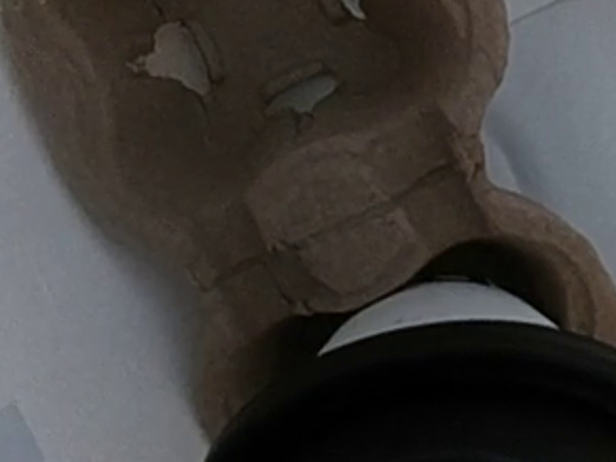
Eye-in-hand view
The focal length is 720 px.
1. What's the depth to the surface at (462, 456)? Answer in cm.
7.7
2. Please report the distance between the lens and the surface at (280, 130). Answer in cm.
19.3
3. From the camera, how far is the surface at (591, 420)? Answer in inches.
3.3
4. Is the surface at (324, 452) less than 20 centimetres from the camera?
yep
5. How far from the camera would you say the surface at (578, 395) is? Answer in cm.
8.6
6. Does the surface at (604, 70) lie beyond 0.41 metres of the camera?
nope
